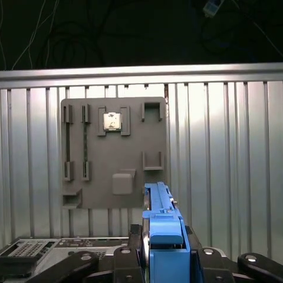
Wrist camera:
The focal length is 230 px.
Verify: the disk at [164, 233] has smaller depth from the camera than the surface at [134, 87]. yes
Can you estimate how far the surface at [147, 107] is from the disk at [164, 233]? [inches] about 14.2 in
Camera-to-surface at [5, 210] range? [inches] about 18.7 in
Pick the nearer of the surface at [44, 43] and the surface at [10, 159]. the surface at [10, 159]
